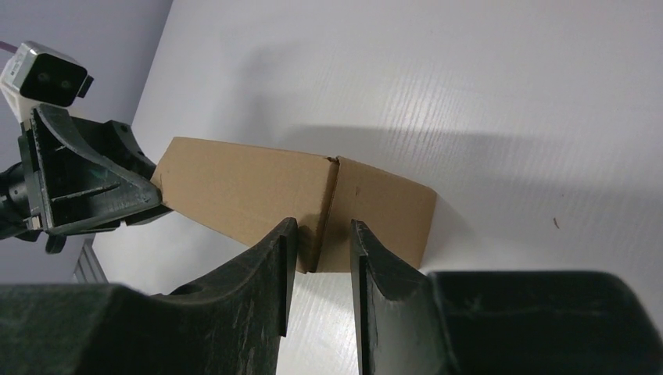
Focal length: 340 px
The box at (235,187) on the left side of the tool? yep
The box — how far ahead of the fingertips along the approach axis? ~4.0 centimetres
